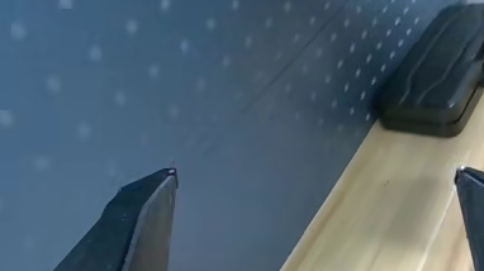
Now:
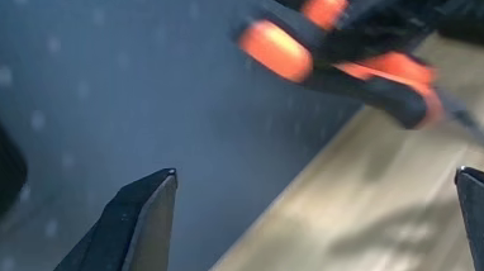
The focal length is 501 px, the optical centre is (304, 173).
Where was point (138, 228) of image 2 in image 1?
on the gripper
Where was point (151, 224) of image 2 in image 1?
on the gripper
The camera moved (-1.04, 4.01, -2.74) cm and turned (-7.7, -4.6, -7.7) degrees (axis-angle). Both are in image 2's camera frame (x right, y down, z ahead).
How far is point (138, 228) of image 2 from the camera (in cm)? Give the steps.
Match in image 1: it moves with the camera, so can't triangulate
Estimated depth ≈ 9.9 cm
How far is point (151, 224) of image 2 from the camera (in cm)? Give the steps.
Match in image 1: it moves with the camera, so can't triangulate
Estimated depth ≈ 10.6 cm
